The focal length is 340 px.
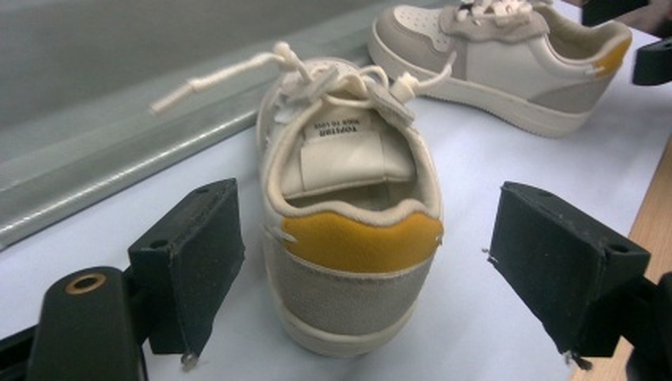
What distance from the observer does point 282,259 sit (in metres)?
0.107

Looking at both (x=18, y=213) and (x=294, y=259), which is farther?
(x=18, y=213)

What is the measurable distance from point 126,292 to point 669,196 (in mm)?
291

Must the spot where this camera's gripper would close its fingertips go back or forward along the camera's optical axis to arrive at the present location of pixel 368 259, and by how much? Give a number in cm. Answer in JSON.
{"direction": "back", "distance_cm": 1.8}

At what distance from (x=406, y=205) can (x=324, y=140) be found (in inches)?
2.06

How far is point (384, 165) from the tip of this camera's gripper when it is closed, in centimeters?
2.6

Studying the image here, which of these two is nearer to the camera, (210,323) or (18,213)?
(210,323)

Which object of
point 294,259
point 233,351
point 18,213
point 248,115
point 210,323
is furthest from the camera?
point 248,115

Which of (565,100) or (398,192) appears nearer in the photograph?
(398,192)

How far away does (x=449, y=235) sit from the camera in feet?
0.575

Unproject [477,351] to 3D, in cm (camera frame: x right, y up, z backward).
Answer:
(5.9, -6.6, -13.9)

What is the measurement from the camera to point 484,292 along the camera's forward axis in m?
0.157

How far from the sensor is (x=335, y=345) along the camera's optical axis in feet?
0.385

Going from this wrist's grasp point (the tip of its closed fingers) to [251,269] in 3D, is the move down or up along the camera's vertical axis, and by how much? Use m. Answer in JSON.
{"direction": "down", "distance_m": 0.029}

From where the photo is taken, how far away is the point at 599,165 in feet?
0.737

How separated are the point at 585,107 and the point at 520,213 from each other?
186 mm

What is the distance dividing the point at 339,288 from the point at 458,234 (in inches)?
3.85

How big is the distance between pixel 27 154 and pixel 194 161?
80mm

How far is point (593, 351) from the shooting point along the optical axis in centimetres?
6.9

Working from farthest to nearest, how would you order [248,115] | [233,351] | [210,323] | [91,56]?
[91,56], [248,115], [233,351], [210,323]

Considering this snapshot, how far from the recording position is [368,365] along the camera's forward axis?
0.132 metres

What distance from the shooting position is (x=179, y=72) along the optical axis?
0.232 m

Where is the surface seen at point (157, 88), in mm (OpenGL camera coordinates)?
(-114, 65, -219)

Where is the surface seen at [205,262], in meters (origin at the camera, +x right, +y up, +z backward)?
(-0.029, -0.016, -0.077)

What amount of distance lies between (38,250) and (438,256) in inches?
7.08

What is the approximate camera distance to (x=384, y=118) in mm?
130

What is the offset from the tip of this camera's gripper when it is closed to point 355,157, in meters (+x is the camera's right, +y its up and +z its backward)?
(-0.002, 0.019, -0.021)
